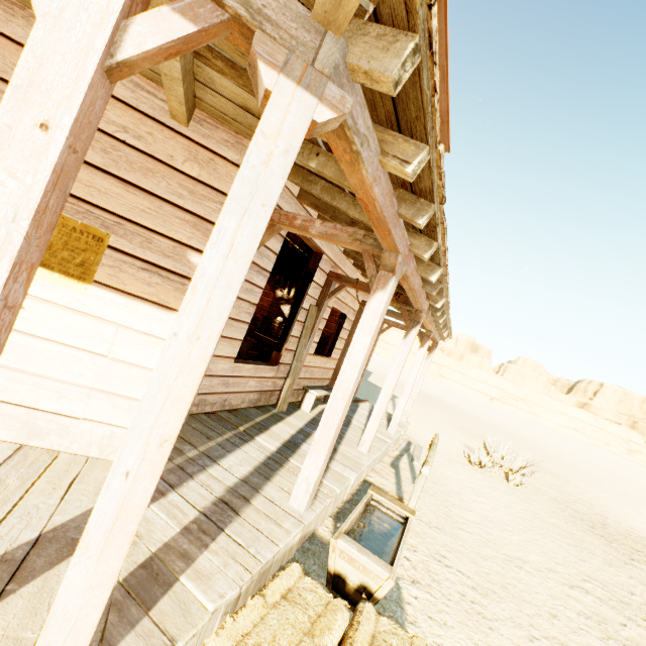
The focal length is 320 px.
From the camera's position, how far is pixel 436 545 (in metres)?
4.35

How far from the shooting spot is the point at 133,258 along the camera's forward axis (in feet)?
8.48

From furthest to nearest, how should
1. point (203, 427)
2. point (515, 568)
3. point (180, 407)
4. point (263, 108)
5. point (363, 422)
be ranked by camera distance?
1. point (363, 422)
2. point (515, 568)
3. point (203, 427)
4. point (263, 108)
5. point (180, 407)

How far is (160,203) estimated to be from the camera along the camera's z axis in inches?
102

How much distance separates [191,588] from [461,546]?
4189 millimetres

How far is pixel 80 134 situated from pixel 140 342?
6.21 feet

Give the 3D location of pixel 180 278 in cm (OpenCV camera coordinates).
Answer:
(-120, -38, 271)

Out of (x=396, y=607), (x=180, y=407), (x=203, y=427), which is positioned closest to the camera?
(x=180, y=407)

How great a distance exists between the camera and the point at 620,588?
5.32 meters

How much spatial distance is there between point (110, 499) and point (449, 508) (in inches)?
242

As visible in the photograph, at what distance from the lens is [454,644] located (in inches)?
112

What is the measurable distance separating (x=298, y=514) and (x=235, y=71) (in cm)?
352

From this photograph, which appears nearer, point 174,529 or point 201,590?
point 201,590

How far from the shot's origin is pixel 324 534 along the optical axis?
3623mm

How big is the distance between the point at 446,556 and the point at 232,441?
3137mm

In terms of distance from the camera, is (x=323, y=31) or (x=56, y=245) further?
(x=56, y=245)

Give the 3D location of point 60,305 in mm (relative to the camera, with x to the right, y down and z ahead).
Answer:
(-2000, -134, 2457)

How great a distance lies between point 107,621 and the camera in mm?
1559

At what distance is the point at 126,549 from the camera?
4.08 feet

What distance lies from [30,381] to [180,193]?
1842 mm

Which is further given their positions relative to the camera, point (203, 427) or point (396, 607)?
point (203, 427)

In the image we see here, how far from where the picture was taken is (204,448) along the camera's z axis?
139 inches

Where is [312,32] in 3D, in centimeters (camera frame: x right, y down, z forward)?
(-4, -112, 125)
